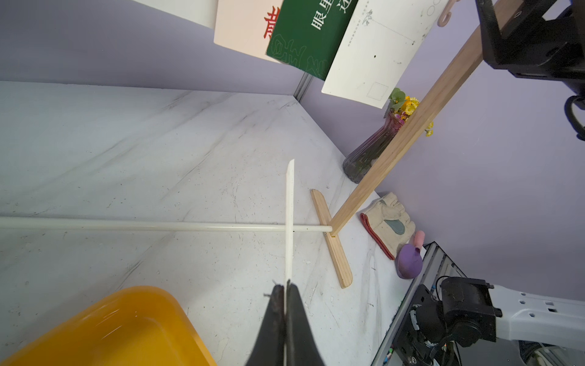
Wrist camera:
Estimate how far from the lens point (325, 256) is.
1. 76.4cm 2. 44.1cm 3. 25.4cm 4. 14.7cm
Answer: 2.
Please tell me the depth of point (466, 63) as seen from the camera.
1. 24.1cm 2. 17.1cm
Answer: 1.
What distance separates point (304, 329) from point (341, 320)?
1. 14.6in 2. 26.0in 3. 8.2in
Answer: 1.
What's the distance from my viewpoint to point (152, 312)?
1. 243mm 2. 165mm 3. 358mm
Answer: 1.
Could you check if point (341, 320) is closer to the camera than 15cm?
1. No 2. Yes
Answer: 1.
